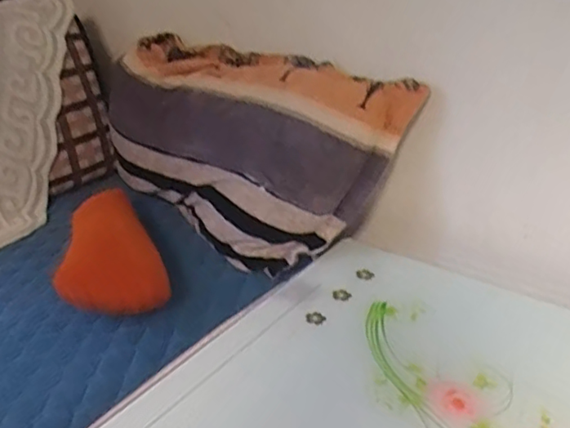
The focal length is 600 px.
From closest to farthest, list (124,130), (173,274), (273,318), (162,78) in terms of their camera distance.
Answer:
(273,318)
(173,274)
(162,78)
(124,130)

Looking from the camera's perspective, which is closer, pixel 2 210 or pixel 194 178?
pixel 194 178

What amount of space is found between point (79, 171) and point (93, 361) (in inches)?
19.20

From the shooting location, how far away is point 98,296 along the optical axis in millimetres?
806

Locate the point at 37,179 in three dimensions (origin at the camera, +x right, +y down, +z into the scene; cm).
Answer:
(-43.4, -6.1, 105.8)

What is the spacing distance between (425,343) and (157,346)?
338 millimetres

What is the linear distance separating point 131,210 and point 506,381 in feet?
2.026

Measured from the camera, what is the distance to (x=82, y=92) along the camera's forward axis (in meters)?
1.104

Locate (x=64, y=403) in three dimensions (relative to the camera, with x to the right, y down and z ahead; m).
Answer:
(-0.253, 0.217, 0.693)

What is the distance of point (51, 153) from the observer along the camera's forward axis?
1077 mm

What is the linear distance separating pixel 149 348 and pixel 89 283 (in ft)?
0.415

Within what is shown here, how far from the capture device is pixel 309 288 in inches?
33.07

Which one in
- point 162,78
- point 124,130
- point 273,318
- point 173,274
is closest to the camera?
point 273,318

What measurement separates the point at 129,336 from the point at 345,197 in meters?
0.354

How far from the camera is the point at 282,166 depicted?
843 mm

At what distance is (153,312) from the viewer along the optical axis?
80.7 cm

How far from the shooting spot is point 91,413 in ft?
2.264

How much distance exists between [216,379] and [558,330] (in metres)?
0.411

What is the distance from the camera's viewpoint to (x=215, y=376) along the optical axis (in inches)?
27.08

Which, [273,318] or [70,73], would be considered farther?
[70,73]

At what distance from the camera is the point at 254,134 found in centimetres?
86.4

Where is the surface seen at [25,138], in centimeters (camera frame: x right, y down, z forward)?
(-44.5, -13.0, 103.4)

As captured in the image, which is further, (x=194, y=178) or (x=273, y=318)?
(x=194, y=178)
